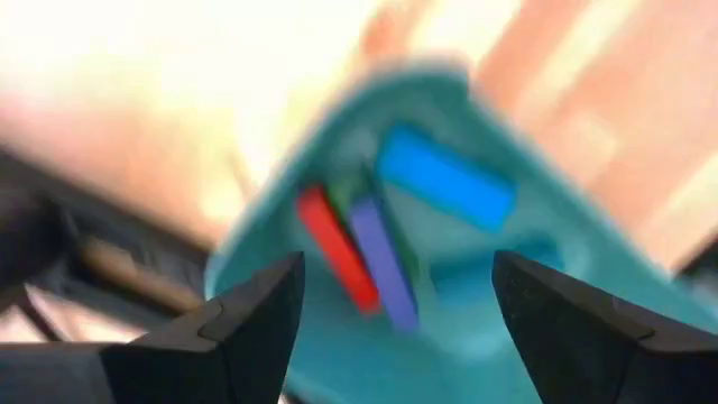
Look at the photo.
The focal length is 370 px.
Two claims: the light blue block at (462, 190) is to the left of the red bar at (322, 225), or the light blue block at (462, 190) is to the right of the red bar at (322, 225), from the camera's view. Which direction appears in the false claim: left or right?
left
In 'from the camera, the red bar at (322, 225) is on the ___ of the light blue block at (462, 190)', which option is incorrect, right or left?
right
